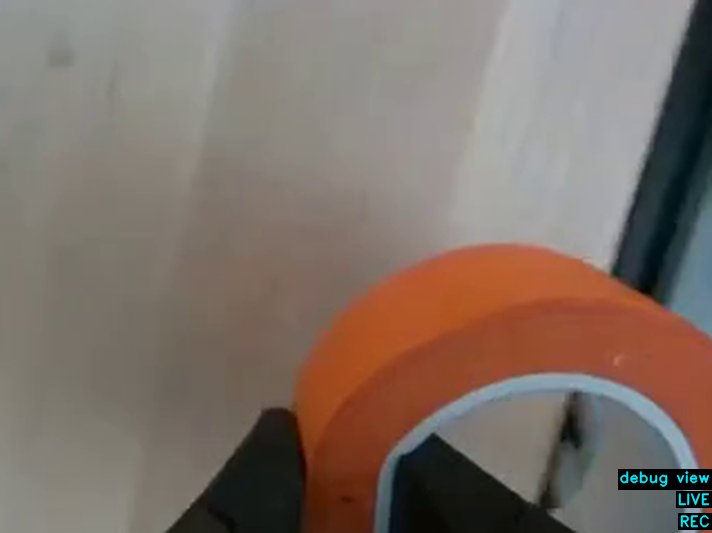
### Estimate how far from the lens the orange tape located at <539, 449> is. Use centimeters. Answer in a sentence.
The depth of the orange tape located at <539, 449> is 14.9 cm.

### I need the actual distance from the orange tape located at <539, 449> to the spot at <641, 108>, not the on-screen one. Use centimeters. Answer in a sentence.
The distance separating the orange tape located at <539, 449> and the spot at <641, 108> is roughly 7.0 cm.

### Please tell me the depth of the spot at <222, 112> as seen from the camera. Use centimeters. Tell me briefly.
The spot at <222, 112> is at a depth of 10.9 cm.

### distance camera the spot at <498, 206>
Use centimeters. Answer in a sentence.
The distance between the lens and the spot at <498, 206> is 13.9 cm.

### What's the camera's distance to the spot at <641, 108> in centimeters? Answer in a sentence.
The z-distance from the camera to the spot at <641, 108> is 15.1 cm.

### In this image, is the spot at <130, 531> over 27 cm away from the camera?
no

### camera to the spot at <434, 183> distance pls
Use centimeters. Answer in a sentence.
The image puts the spot at <434, 183> at a depth of 13.1 cm.

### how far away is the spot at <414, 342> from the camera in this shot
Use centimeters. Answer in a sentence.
The spot at <414, 342> has a depth from the camera of 9.0 cm.

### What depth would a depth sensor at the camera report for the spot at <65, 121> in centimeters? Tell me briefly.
The spot at <65, 121> sits 9.8 cm from the camera.

